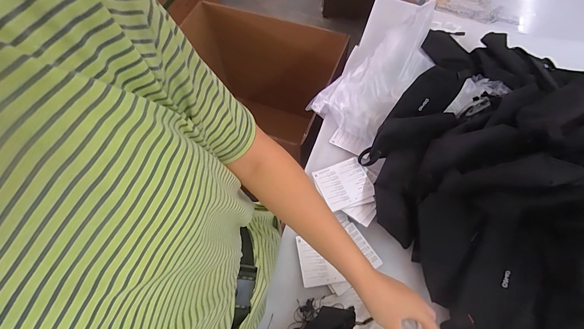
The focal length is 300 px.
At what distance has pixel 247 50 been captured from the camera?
130.5 centimetres

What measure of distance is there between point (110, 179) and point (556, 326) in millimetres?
577

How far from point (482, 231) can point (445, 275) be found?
0.095 m

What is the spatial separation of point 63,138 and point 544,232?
0.574 meters

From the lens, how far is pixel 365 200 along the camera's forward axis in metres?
0.580

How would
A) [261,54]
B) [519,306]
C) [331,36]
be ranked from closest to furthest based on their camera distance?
[519,306] → [331,36] → [261,54]

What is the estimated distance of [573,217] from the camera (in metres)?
0.412

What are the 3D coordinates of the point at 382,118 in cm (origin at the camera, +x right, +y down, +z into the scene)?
(18.8, -9.6, 62.9)

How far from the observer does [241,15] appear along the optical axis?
3.929ft

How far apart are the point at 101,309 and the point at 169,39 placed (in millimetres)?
188

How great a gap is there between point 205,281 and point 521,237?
0.461 m

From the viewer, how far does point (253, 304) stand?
0.396 metres

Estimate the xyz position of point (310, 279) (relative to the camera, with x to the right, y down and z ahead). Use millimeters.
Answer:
(32, 201, 528)

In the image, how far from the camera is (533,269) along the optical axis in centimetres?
44.6

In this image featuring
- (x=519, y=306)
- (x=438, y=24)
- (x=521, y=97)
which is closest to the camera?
(x=519, y=306)

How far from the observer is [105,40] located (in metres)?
0.179

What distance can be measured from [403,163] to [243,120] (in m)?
0.377

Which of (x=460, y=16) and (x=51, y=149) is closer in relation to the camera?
(x=51, y=149)

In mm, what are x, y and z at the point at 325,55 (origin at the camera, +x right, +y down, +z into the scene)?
(133, -425, 1175)

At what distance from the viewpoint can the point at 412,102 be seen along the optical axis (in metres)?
0.594

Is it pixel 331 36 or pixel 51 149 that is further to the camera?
pixel 331 36

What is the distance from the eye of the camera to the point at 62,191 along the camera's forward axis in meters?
0.167

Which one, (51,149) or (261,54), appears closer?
(51,149)
